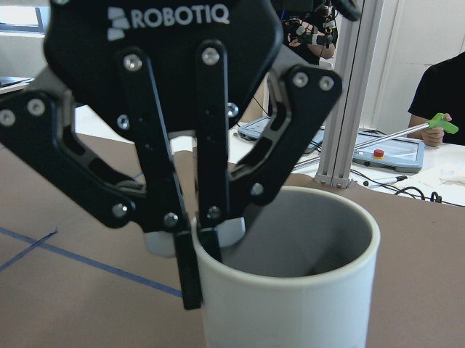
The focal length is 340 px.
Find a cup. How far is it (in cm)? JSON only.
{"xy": [291, 286], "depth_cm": 11.5}
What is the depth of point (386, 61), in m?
2.254
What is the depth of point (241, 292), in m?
0.122
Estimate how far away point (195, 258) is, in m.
0.142
